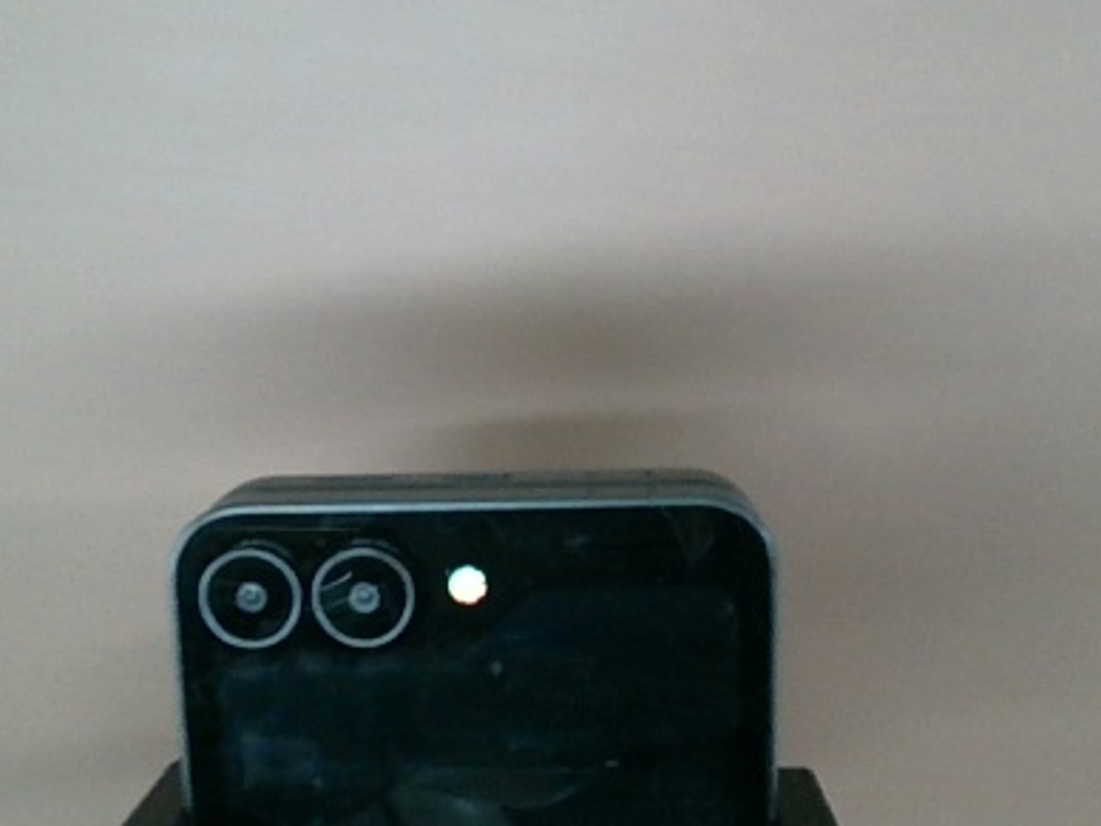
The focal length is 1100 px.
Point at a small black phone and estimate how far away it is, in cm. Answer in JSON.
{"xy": [483, 776], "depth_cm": 14.3}
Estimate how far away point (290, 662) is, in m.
0.144
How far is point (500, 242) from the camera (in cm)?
23.3
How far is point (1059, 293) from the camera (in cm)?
24.2
